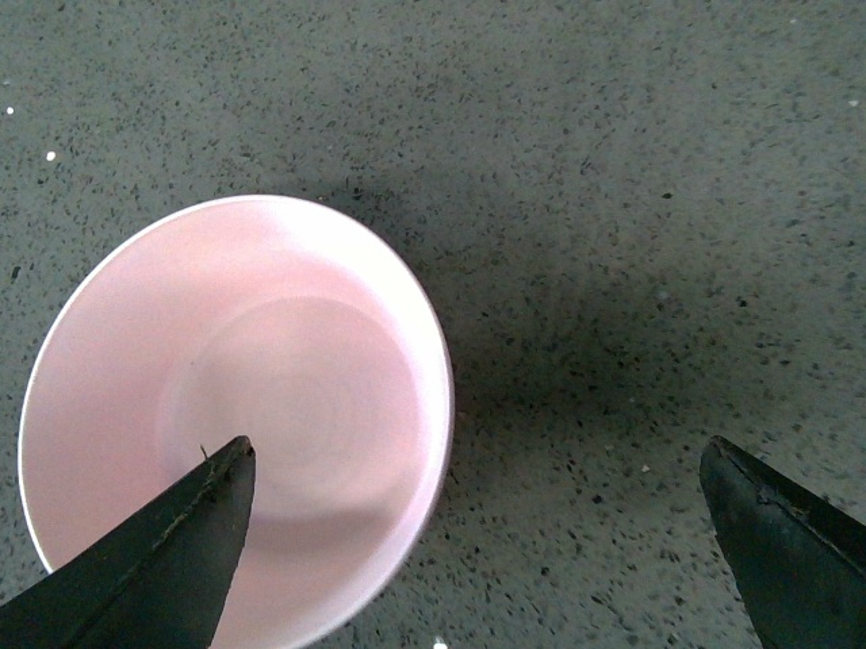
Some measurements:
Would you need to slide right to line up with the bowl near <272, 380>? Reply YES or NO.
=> NO.
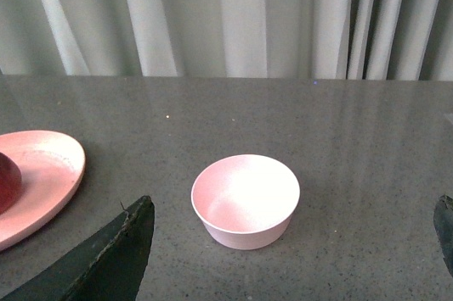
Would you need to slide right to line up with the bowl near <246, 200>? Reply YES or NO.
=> NO.
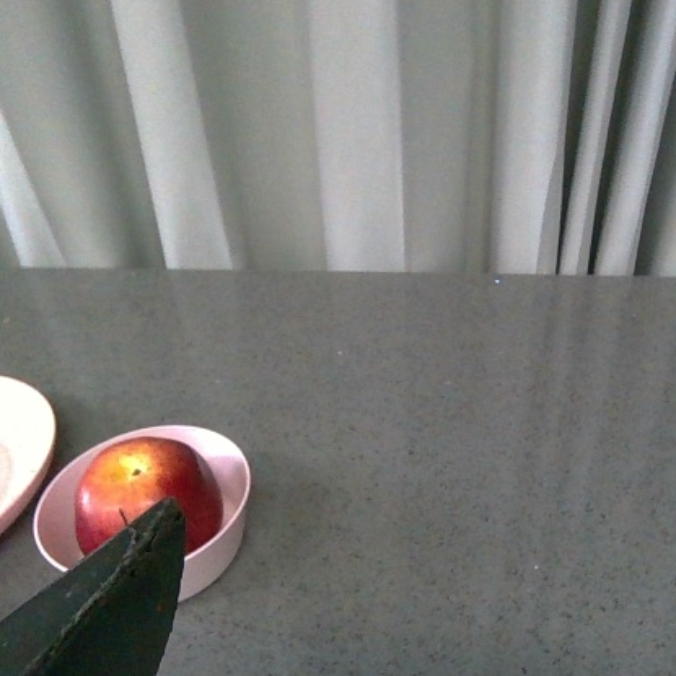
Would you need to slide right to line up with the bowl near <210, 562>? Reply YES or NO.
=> NO.
